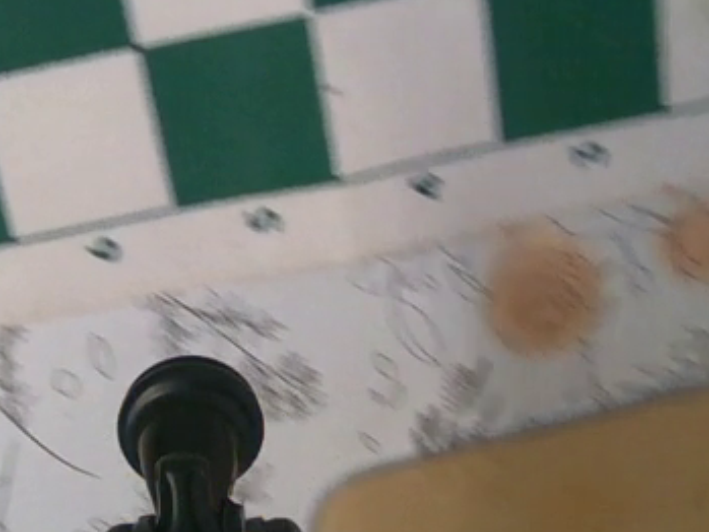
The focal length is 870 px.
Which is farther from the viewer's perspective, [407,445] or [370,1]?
[407,445]

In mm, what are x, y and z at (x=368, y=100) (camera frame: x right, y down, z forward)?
(2, -36, 194)

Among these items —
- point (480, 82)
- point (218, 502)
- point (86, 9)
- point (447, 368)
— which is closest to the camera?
point (218, 502)

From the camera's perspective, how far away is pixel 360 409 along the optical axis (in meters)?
0.219

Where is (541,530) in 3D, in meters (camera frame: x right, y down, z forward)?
(0.038, 0.056, 0.194)

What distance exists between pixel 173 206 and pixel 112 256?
0.061ft

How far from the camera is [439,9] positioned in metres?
0.190

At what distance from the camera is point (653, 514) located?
0.634 ft

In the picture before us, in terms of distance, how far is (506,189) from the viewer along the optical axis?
0.677ft

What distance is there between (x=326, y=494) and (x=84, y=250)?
0.088 m

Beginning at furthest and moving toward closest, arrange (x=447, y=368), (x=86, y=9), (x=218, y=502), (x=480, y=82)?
(x=447, y=368) > (x=480, y=82) > (x=86, y=9) > (x=218, y=502)

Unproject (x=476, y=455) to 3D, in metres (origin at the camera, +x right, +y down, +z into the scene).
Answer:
(0.029, 0.047, 0.224)

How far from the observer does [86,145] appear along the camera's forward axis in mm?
185

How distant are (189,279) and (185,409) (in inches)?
3.99

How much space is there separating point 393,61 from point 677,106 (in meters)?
0.064

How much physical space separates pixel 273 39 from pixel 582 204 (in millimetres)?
80

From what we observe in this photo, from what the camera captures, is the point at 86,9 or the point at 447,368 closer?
the point at 86,9

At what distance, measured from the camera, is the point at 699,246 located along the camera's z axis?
0.221 meters

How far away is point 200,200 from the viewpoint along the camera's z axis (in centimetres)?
19.4

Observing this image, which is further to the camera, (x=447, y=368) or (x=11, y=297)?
(x=447, y=368)

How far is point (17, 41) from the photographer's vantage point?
0.175 metres

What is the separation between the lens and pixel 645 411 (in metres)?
0.229

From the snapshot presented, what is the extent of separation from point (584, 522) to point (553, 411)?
3.9 centimetres
